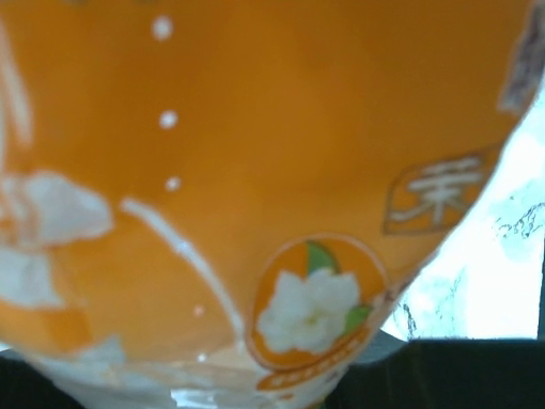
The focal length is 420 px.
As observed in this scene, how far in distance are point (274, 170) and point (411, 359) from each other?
0.080ft

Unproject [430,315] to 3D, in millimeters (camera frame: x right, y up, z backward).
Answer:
(94, -67, -253)

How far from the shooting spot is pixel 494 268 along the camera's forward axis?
0.24 m

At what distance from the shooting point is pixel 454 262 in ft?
0.82

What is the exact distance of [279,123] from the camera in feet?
0.15

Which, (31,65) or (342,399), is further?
(342,399)

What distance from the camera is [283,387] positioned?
0.06 m

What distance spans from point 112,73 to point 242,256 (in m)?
0.03

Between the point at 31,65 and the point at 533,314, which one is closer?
the point at 31,65

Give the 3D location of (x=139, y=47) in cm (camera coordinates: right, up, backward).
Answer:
(-1.3, 1.6, -4.2)

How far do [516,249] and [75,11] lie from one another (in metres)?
0.26

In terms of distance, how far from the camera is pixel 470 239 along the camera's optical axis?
0.25 metres

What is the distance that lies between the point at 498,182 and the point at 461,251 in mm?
45

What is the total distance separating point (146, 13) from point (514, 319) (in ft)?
0.87

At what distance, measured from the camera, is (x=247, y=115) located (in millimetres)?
46

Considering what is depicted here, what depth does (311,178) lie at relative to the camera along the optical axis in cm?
5.0

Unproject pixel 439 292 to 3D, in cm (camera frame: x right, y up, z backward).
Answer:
(9.9, -5.2, -25.1)

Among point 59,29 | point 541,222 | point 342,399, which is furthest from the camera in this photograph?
point 541,222

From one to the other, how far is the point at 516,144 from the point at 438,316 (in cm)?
10.8

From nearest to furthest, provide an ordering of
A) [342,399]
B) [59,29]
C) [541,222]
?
[59,29]
[342,399]
[541,222]

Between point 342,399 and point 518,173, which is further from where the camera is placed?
point 518,173

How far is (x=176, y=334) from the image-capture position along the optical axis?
2.12 inches

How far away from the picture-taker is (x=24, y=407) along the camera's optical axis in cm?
5.0
